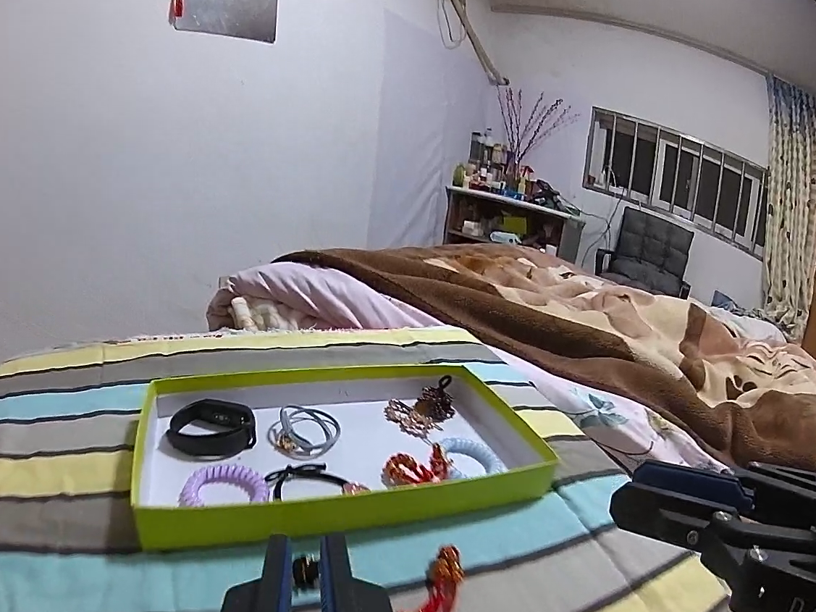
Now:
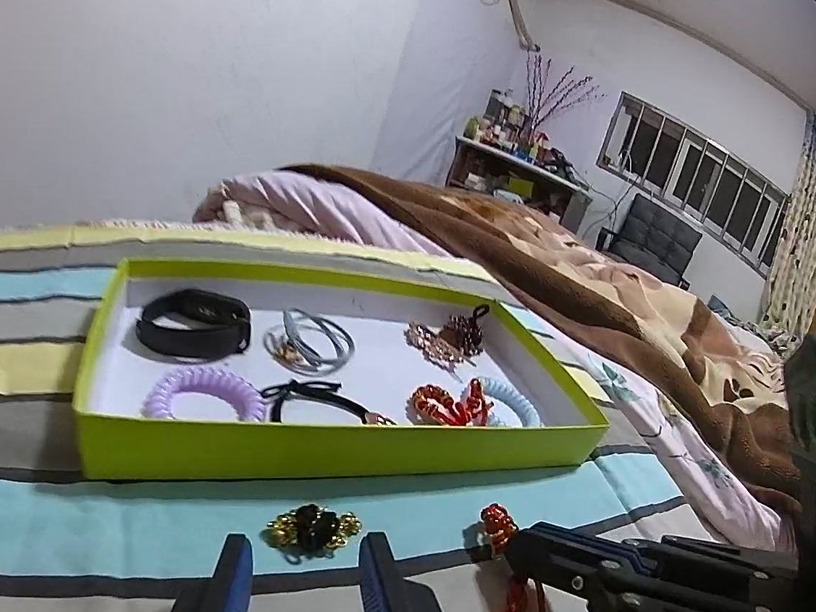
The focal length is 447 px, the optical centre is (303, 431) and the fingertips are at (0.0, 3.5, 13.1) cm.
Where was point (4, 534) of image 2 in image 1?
[87, 593]
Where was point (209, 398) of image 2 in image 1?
[227, 486]
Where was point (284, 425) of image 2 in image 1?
[284, 501]
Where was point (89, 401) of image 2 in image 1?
[140, 497]
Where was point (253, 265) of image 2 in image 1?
[255, 373]
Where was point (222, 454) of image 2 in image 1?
[239, 526]
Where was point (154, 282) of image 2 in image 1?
[177, 396]
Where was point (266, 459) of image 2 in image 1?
[272, 526]
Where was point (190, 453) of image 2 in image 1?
[216, 527]
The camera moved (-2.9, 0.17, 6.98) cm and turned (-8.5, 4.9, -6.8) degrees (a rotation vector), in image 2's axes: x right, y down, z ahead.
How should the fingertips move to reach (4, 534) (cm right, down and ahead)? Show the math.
Same point in image 1: (87, 593)
Lens distortion: too large to triangulate
Estimated depth ≈ 13.6 cm
Right of the camera ≈ -11.1 cm
Down from the camera ≈ 3.9 cm
Offset = (right, down, depth) - fingertips = (-11.1, 3.9, 13.6) - (0.0, 3.5, 13.1) = (-11.1, 0.4, 0.5) cm
Between the fingers? no
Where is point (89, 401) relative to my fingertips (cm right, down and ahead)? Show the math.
Same point in image 1: (140, 497)
Lens distortion: too large to triangulate
Estimated depth ≈ 16.5 cm
Right of the camera ≈ -8.6 cm
Down from the camera ≈ -1.2 cm
Offset = (right, down, depth) - fingertips = (-8.6, -1.2, 16.5) - (0.0, 3.5, 13.1) = (-8.6, -4.7, 3.4) cm
Between the fingers? no
